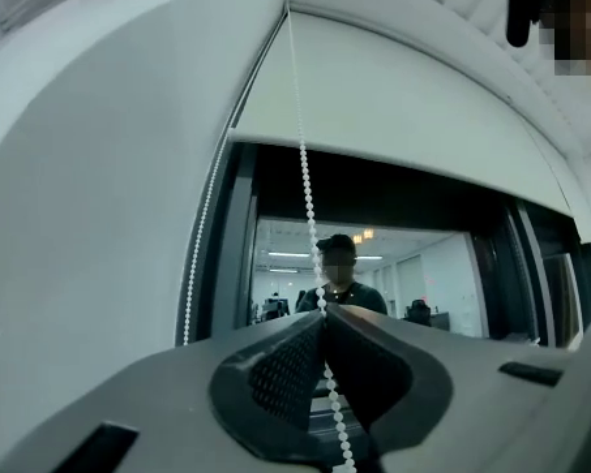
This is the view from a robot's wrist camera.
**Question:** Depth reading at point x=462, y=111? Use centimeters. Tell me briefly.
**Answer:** The depth is 45.6 cm.

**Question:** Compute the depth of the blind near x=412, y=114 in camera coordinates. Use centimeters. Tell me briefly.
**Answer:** Maybe 38.2 cm.

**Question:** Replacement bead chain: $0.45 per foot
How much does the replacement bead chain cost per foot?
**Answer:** $0.45

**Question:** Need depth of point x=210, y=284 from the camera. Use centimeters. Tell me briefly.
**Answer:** It's about 27.1 cm away.

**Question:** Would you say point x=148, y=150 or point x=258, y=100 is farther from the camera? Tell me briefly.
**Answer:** Probably point x=258, y=100.

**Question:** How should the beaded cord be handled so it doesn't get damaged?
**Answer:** Grip it gently and pull it smoothly straight down without yanking.

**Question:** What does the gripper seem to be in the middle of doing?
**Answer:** Operating a window blind by its chain

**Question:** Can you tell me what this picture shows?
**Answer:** A gripper with dark textured jaws is around a white beaded chain in front of a dark-framed window with a pale roller blind, and the glass shows a person in a cap in a lit room.

